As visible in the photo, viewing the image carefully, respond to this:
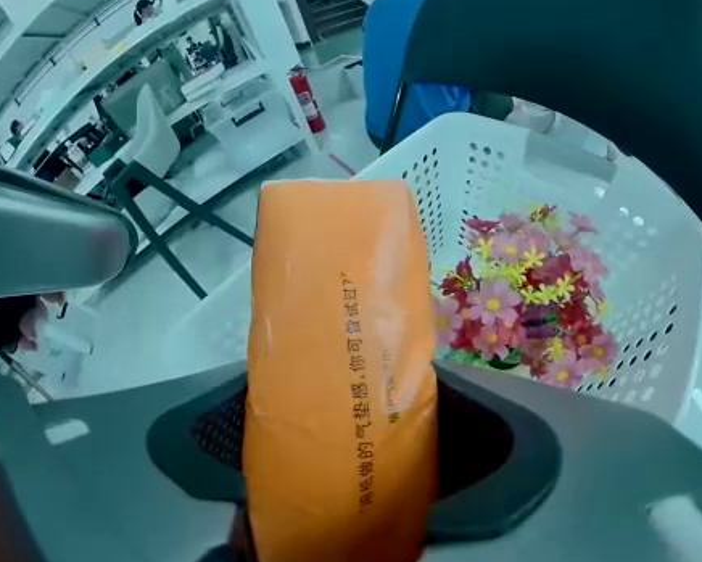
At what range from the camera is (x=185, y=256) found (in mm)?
1226

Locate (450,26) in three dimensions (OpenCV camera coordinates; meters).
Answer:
(0.122, -0.297, 0.183)

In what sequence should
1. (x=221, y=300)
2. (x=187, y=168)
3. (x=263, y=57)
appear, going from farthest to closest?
(x=187, y=168) → (x=263, y=57) → (x=221, y=300)

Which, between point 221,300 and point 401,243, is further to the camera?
point 221,300

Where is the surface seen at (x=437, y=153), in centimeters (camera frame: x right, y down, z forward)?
(9.1, -13.0, 22.2)

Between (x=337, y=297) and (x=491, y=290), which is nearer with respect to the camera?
(x=337, y=297)

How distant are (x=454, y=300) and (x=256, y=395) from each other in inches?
5.20

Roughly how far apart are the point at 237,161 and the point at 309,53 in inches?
99.38

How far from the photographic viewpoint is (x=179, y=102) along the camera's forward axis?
77.0 centimetres

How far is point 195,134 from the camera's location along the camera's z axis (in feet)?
4.747

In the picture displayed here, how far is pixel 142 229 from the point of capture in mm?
638

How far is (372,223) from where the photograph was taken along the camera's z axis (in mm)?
78

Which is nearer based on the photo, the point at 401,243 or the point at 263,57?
the point at 401,243

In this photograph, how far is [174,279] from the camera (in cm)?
116.9

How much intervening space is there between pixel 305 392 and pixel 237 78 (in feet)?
4.399

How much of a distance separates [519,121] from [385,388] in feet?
4.078

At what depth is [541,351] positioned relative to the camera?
13.3cm

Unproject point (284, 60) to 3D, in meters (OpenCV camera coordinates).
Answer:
(-0.411, -1.310, 1.072)

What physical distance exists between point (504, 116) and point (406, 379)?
915 mm

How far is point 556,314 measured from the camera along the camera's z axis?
0.133m

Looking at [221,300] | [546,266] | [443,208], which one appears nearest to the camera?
[546,266]

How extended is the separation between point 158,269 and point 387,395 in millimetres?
1655

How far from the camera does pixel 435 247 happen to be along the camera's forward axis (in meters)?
0.334
